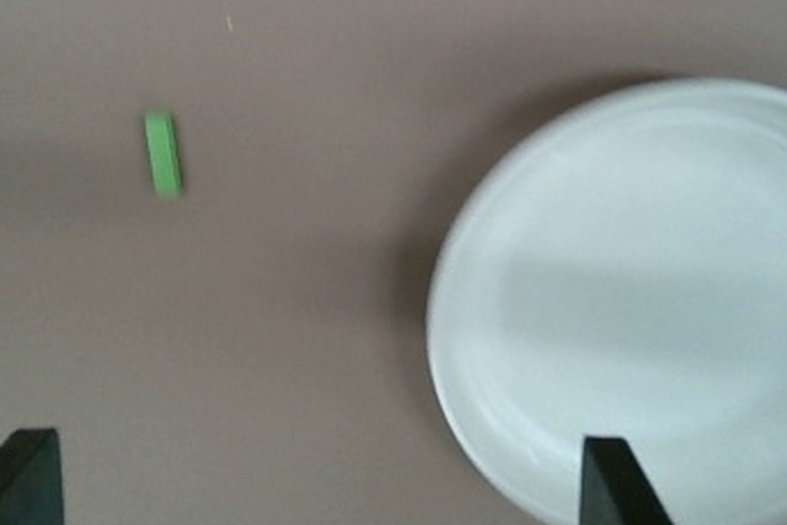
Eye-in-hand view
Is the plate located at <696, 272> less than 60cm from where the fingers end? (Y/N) Y
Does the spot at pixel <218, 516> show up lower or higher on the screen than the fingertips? lower
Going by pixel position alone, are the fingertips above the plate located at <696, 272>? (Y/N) N
